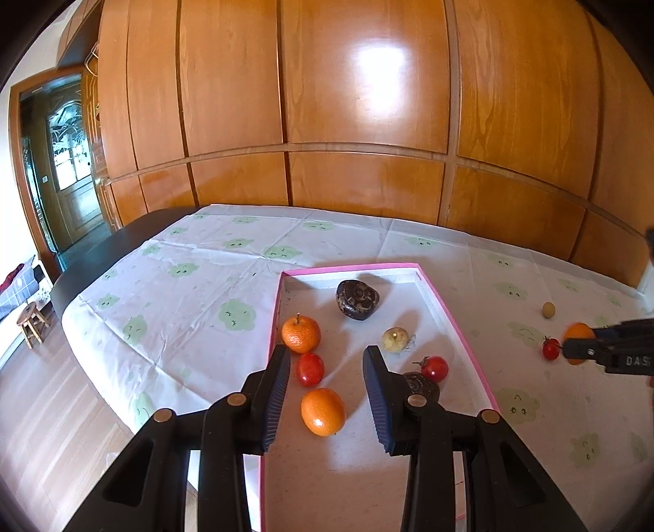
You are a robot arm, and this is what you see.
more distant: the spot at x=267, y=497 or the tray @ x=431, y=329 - the tray @ x=431, y=329
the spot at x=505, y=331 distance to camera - 10.5 in
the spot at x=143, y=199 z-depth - 33.9 in
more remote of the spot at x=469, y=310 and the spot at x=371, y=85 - the spot at x=371, y=85
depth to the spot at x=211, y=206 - 27.3 in
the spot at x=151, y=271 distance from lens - 16.3 in
